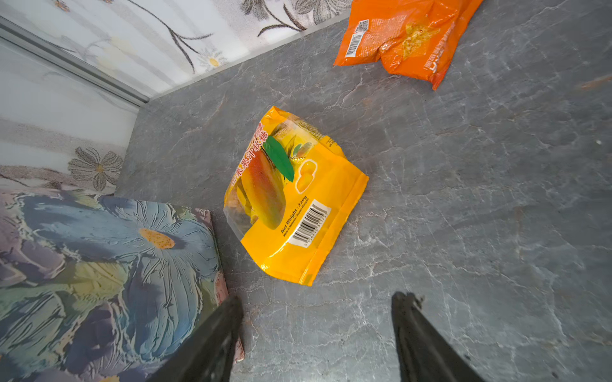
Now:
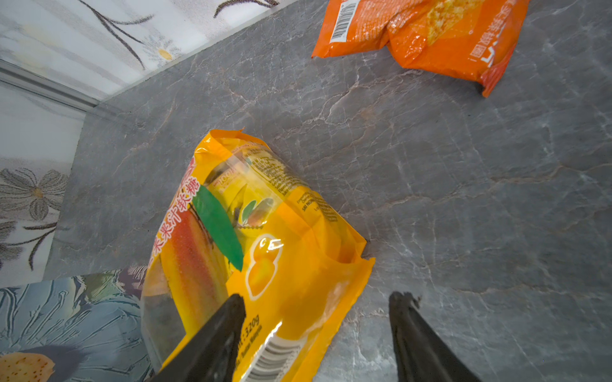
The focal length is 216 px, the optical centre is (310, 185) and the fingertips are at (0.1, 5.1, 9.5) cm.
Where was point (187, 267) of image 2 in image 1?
[258, 183]
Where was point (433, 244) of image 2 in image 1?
[403, 172]
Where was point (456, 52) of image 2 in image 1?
[417, 64]
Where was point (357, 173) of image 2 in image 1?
[359, 137]
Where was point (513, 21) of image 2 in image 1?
[449, 48]
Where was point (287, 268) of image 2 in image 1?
[320, 176]
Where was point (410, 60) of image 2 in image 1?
[393, 68]
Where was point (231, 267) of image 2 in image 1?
[286, 180]
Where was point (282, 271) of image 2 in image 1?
[317, 178]
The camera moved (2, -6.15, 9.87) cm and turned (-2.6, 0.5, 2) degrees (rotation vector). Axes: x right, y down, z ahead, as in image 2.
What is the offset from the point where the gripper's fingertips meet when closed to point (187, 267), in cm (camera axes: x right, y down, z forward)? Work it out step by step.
Same point in image 1: (258, 183)
Lens distortion: small
Corrected for the turn = (258, 183) rotated by (2.6, -0.5, -2) degrees = (256, 175)
Parallax in y = 175 - 267 = -92 px
Pixels from centre = 175 - 185 = -10 px
Depth = (focal length * move down - pixels from centre * move ahead) / parallax = (216 * (-6.15) - (-10) * 9.87) / (-92) = (-1328.4 - (-98.7)) / (-92) = -1229.7 / (-92) = 13.4 cm
Right of the camera ~ -7.7 cm
Down from the camera ~ 4.8 cm
From the fingertips = (right, down, depth) - fingertips = (-7.7, 4.8, 13.4) - (0.1, 5.1, 9.5) = (-7.8, -0.3, 3.9) cm
Is that point where the fingertips would close? no
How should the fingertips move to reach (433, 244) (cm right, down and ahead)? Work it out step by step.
Same point in image 1: (403, 172)
Lens distortion: small
Corrected for the turn = (403, 172) rotated by (2.6, -0.5, -2) degrees = (400, 159)
Parallax in y = 159 - 244 = -85 px
Pixels from centre = 159 - 185 = -26 px
Depth = (focal length * move down - pixels from centre * move ahead) / parallax = (216 * (-6.15) - (-26) * 9.87) / (-85) = (-1328.4 - (-256.62)) / (-85) = -1071.78 / (-85) = 12.6 cm
Right of the camera ~ 7.2 cm
Down from the camera ~ 3.2 cm
From the fingertips = (right, down, depth) - fingertips = (7.2, 3.2, 12.6) - (0.1, 5.1, 9.5) = (7.1, -1.9, 3.1) cm
Is that point where the fingertips would close? no
